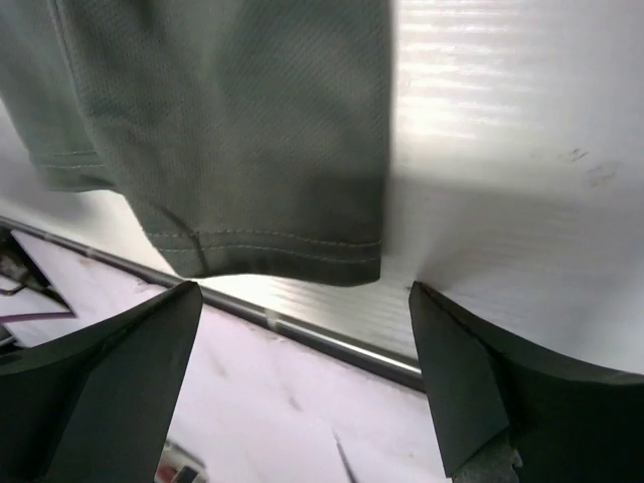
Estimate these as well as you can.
1. What's the distance to the surface at [148, 65] from the camera position?
(A) 6.7 cm
(B) 12.2 cm
B
2. How far from the camera would you say the surface at [543, 128] is?
(A) 9.2 cm
(B) 14.0 cm
A
3. How far is the surface at [344, 92] from me, looking through this camera?
(A) 10.7 cm
(B) 15.5 cm
A
4. From the camera, how far is the surface at [460, 438]?
(A) 33.0 cm
(B) 18.1 cm
(C) 9.9 cm
C
5. Give the depth of the surface at [534, 220] relative to the camera.
(A) 1.9 cm
(B) 10.7 cm
(C) 3.3 cm
(D) 6.0 cm
B
6. Depth reading at the surface at [147, 393]?
(A) 10.5 cm
(B) 5.8 cm
A
7. I want to know how far the surface at [579, 64] is from the camera.
(A) 3.9 cm
(B) 35.5 cm
(C) 8.2 cm
(D) 17.0 cm
C
